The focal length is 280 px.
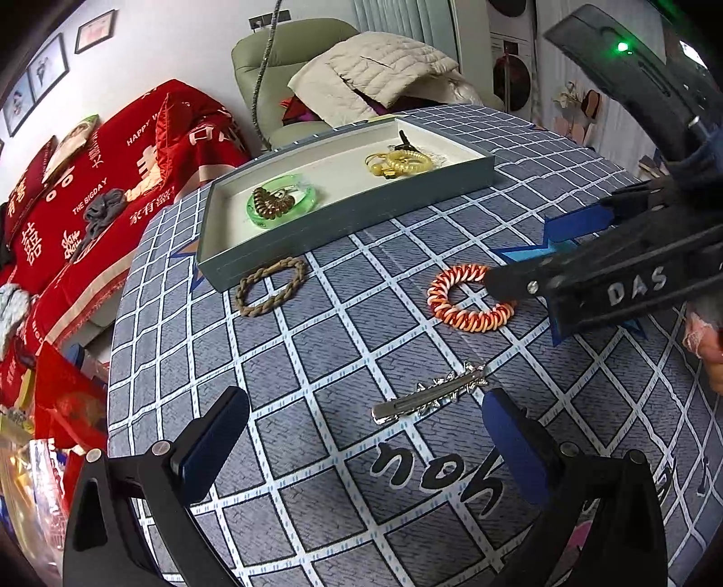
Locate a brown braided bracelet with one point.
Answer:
[270,285]

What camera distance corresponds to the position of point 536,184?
24.4 centimetres

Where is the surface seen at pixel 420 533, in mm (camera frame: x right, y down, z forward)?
(25, 102, 95)

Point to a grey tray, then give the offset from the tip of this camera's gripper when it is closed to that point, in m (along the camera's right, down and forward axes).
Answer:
(361, 212), offset (-0.002, -0.114, 0.088)

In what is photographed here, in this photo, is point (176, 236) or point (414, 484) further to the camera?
point (176, 236)

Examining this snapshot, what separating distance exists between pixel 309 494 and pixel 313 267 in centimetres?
16.0

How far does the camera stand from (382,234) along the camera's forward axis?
0.736ft

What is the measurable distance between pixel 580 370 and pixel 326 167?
0.350 meters

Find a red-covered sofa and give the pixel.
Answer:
[91,180]

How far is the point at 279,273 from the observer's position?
21.8 cm

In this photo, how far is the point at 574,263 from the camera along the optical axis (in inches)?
3.17

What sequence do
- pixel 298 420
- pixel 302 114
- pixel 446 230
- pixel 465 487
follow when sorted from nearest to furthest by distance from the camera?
pixel 465 487 < pixel 298 420 < pixel 446 230 < pixel 302 114

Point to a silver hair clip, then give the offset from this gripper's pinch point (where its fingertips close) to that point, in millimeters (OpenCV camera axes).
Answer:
(429, 397), offset (33, 10, 3)

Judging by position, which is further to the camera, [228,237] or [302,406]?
[228,237]

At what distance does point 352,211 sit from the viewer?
0.702ft

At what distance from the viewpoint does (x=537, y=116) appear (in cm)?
168.6

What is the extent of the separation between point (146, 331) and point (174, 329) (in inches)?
1.77

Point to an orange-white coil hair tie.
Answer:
(470, 298)

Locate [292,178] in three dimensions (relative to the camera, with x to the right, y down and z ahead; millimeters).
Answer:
(-80, -143, 275)

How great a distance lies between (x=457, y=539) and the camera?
0.089 meters

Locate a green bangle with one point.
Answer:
(281, 202)

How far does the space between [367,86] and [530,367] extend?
2.569 ft

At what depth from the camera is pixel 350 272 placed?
0.203 m
